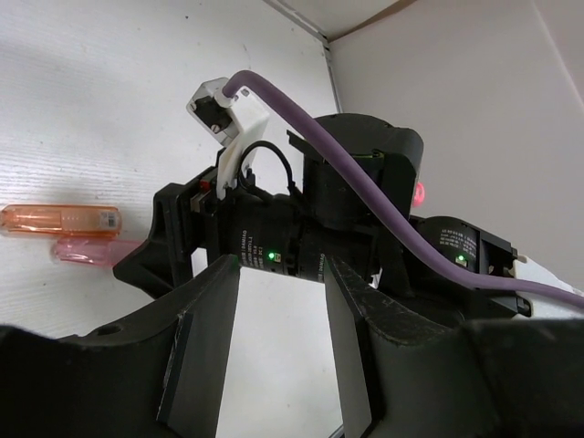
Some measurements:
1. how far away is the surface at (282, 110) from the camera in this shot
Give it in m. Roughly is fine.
Around 0.16 m
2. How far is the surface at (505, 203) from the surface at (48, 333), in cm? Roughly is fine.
Around 71 cm
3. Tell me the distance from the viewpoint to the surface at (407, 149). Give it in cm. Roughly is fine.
Around 19 cm
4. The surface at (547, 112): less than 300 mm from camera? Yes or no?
No
